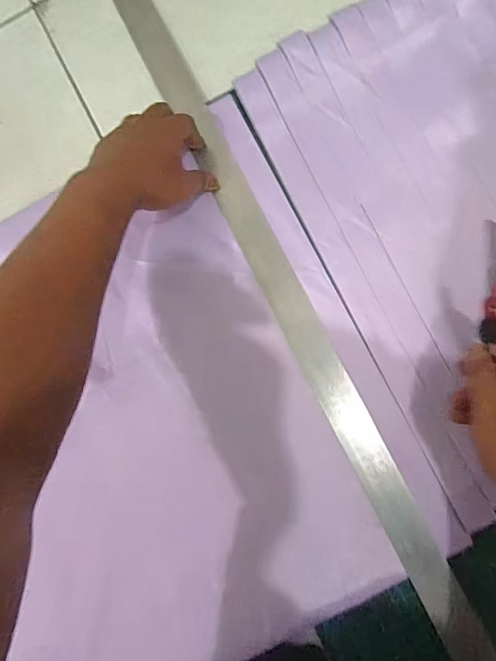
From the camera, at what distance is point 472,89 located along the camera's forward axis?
1.349ft

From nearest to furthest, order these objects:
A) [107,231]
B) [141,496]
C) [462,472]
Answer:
[107,231]
[462,472]
[141,496]

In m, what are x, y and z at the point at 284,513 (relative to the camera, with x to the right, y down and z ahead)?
(0.037, 0.176, 0.431)

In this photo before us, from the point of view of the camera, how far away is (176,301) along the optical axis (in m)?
0.454

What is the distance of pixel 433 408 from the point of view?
1.335ft

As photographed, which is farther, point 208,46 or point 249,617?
point 208,46

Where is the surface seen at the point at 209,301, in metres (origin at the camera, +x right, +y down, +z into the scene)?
(-0.039, -0.032, 0.451)

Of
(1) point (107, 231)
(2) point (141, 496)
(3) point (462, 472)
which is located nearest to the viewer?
(1) point (107, 231)

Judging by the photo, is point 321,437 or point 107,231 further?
point 321,437

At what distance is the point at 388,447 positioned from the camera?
417mm

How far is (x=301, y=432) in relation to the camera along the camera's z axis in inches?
17.18

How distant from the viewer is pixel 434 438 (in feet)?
1.330

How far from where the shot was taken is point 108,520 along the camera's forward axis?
42.3 cm

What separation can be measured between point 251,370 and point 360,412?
116mm

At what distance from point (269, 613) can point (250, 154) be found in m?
0.446

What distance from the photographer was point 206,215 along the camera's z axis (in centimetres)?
45.8

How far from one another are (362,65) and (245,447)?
409mm

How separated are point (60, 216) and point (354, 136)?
29.5cm

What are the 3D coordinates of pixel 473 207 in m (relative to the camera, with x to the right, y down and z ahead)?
(0.225, -0.122, 0.410)

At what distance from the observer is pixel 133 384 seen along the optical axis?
1.464 ft

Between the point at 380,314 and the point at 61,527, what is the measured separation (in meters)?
0.350

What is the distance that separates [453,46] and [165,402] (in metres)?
0.467

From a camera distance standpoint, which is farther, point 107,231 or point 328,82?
point 328,82
